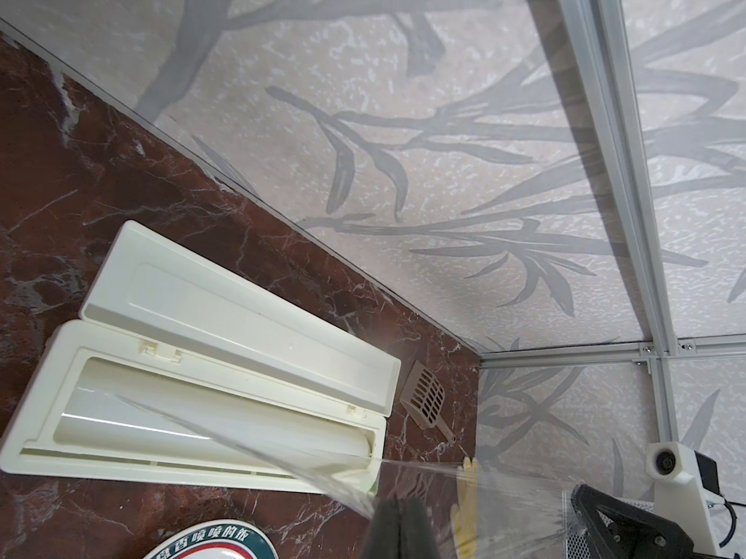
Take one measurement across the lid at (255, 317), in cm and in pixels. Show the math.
Actual size ~ 33.1 cm
Endpoints: (101, 268), (400, 364)
Apparent size = sqrt((400 - 101)**2 + (364 - 268)**2) = 314 px
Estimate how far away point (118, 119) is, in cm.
34.4
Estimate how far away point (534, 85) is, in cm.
30.2
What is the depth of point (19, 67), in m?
0.292
